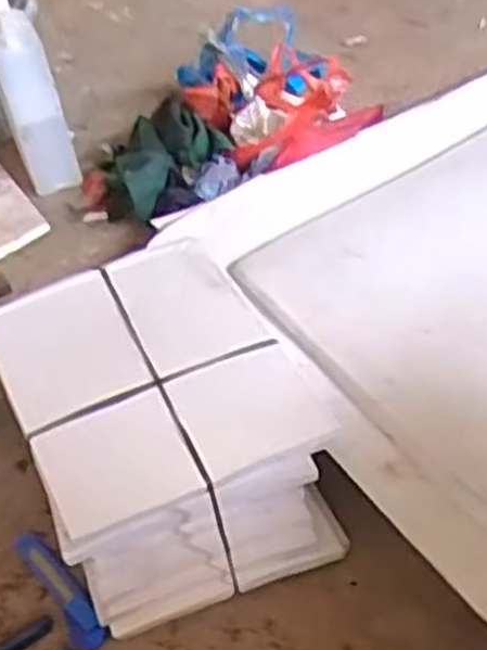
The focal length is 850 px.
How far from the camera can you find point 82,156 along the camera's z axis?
3.696 ft

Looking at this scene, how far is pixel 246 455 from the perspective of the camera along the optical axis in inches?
24.93

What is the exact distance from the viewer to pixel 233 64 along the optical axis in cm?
104.5

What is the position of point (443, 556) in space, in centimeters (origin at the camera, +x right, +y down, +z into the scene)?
(14.9, 17.1, 61.6)

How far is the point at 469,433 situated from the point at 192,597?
0.262m

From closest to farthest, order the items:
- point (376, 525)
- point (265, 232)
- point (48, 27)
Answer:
point (376, 525), point (265, 232), point (48, 27)

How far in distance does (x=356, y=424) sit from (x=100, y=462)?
0.692 ft

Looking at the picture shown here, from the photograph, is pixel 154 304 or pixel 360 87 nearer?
pixel 154 304

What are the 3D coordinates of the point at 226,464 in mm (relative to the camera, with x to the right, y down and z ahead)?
(-13, 104, 625)

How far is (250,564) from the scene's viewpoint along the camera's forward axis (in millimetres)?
662

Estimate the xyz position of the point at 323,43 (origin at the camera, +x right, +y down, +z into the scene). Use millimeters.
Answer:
(121, -415, 1348)

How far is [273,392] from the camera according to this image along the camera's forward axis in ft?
2.230

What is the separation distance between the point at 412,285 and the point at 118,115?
50.4 cm

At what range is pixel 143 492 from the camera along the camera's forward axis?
2.005 feet

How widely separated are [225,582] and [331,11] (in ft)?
3.078

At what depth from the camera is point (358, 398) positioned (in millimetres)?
727

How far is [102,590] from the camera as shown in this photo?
0.646m

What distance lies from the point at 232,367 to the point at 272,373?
0.107ft

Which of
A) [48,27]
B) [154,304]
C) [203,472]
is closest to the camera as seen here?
[203,472]

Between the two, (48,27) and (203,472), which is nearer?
(203,472)

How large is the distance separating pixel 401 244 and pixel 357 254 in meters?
0.043

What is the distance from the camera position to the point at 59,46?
1.269 metres
